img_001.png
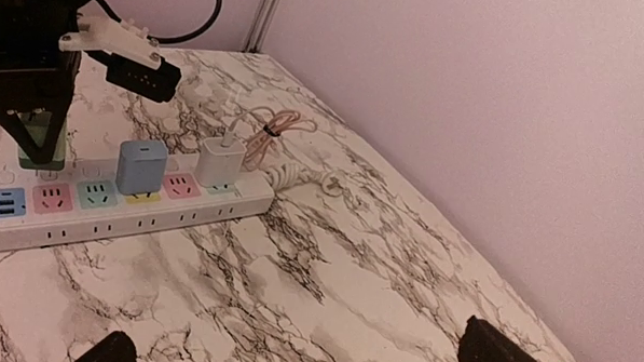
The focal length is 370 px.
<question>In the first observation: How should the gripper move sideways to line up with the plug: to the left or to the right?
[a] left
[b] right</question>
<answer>a</answer>
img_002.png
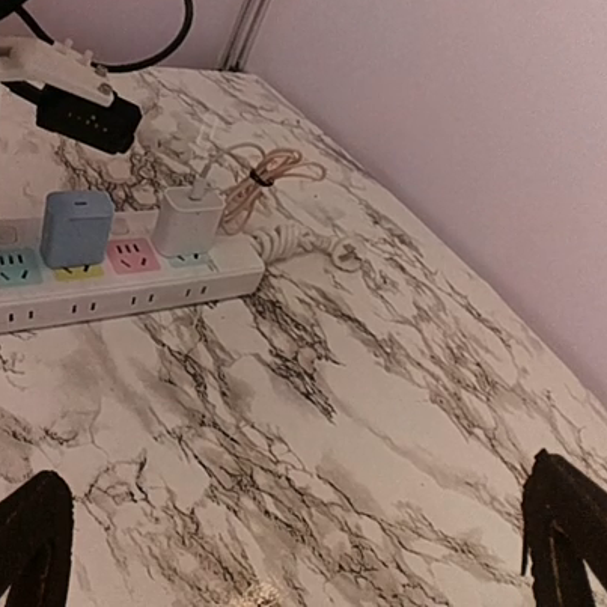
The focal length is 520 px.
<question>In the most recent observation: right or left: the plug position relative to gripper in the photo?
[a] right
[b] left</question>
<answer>b</answer>
